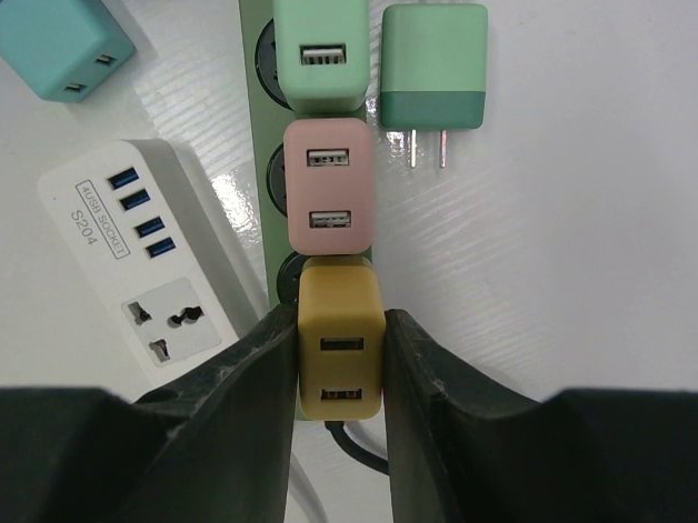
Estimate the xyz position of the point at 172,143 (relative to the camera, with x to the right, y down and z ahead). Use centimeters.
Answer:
(-8.1, -5.4, 20.0)

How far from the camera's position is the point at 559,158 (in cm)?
19.9

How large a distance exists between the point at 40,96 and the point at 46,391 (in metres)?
0.19

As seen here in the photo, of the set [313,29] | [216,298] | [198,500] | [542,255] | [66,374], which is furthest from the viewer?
[66,374]

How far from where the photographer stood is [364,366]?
0.423ft

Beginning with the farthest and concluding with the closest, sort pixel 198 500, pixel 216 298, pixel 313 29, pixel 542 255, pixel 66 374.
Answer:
1. pixel 66 374
2. pixel 542 255
3. pixel 216 298
4. pixel 313 29
5. pixel 198 500

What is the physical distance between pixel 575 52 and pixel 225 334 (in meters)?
0.20

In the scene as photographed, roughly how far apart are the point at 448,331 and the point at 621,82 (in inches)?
5.44

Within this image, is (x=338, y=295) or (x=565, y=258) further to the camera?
(x=565, y=258)

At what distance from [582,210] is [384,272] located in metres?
0.10

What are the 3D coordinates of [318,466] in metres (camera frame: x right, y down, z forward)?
(-0.017, 0.116, 0.245)

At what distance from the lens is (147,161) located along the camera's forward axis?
175 mm

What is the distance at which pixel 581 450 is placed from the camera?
1.28 inches

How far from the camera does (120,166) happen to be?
0.17 metres

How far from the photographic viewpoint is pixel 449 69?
16.6 cm

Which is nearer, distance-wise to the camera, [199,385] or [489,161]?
[199,385]

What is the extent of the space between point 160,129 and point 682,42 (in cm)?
23.3

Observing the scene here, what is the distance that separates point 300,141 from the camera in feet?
0.41

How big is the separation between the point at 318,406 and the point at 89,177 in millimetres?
130

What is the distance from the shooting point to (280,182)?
17.4 centimetres

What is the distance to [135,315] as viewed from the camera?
191mm

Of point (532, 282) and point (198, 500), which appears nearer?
point (198, 500)

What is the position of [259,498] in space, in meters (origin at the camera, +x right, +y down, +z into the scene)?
(-0.018, 0.047, 0.087)
